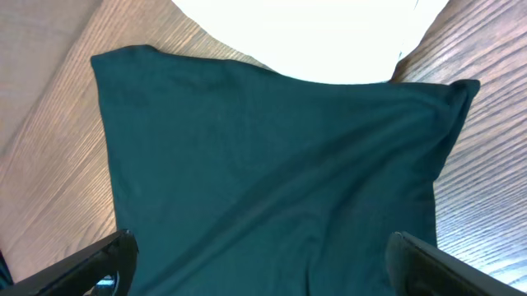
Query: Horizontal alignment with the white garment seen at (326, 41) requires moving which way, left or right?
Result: right
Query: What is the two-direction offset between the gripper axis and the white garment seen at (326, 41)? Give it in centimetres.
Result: right 5.0 centimetres, then up 6.0 centimetres
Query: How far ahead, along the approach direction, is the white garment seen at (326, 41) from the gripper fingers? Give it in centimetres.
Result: around 15.3 centimetres
